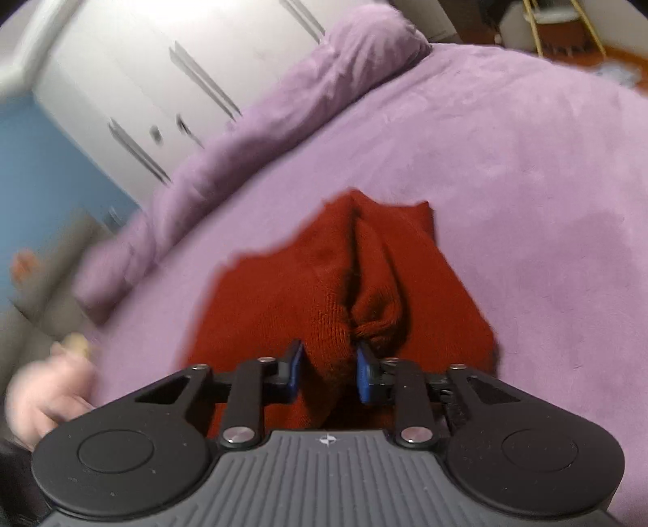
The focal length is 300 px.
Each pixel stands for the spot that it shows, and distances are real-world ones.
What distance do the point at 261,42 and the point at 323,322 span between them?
2.089m

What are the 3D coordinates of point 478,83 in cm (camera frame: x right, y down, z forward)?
(21.2, -26.9, 32.3)

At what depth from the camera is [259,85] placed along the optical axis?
5.614 ft

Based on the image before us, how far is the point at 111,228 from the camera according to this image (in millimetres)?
1914

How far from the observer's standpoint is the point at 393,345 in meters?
0.146

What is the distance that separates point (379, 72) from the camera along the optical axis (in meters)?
0.600

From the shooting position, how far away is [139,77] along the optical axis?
4.960 ft

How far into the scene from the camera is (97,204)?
1.857 meters

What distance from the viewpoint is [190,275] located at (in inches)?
24.90

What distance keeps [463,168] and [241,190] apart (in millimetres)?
668

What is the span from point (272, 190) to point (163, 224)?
1.614 feet

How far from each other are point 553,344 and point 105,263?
1348mm

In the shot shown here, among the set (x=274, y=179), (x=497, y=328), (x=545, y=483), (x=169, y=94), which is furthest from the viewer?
(x=169, y=94)

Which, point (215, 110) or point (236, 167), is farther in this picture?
point (215, 110)

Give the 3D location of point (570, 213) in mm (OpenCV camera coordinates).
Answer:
(163, -41, 152)

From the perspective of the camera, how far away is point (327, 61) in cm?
65.1

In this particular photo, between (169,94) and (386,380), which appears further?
(169,94)

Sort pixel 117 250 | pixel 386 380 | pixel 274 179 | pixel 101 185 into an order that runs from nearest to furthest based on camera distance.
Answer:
pixel 386 380 → pixel 274 179 → pixel 117 250 → pixel 101 185

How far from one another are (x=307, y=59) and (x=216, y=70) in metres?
1.352

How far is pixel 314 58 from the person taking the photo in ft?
2.262

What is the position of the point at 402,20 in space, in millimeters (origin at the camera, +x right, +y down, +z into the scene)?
(183, -615, 523)

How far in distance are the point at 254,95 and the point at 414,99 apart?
1748 millimetres

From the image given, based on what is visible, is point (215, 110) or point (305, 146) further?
point (215, 110)
